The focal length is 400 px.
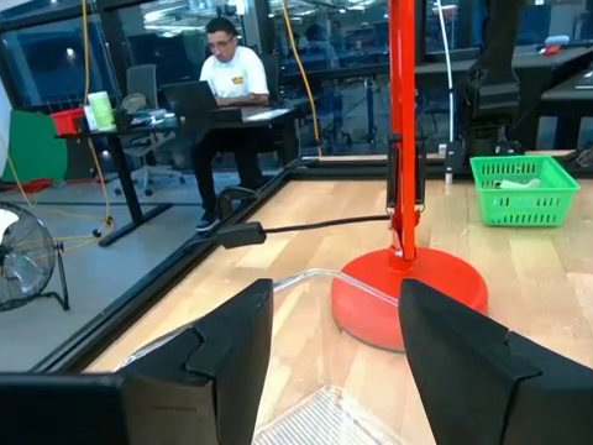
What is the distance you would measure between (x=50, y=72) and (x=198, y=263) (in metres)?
4.285

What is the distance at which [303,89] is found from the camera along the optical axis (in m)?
3.224

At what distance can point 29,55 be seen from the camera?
3852 millimetres

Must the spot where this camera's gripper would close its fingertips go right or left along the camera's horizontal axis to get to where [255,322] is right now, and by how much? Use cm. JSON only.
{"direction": "left", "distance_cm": 1.9}

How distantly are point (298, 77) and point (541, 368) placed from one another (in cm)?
340.7

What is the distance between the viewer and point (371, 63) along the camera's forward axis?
10.903 feet

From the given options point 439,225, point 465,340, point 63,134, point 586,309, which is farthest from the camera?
point 63,134

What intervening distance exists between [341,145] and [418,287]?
3.528m

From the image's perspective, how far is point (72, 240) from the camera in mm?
2941

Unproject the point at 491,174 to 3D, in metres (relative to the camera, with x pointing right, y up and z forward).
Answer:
(0.314, 0.077, 0.643)

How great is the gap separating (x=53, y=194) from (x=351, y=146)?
2.946 meters

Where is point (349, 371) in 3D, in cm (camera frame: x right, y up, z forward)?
(4.4, -12.5, 33.5)

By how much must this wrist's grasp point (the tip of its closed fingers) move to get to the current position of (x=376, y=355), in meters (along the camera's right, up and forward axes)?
(0.060, -0.097, 0.240)

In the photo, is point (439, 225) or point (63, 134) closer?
point (439, 225)

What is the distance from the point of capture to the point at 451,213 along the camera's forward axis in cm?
60.3

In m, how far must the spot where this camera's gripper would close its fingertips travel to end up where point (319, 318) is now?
0.308

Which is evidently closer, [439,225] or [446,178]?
[439,225]

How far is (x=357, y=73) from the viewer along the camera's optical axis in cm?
336.3

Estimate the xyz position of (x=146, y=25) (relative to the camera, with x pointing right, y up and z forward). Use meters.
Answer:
(-1.318, 1.729, 3.505)

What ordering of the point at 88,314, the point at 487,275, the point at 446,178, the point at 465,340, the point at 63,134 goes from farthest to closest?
the point at 63,134 > the point at 88,314 > the point at 446,178 > the point at 487,275 > the point at 465,340

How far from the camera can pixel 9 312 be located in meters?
2.176

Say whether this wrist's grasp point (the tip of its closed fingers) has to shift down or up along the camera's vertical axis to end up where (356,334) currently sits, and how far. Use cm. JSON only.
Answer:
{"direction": "down", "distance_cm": 8.4}

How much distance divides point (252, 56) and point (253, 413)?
2.721 m

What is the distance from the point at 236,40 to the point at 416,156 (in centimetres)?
234.2

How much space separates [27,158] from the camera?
3.754m

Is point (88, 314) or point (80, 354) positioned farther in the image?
point (88, 314)

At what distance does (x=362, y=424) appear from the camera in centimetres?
28.6
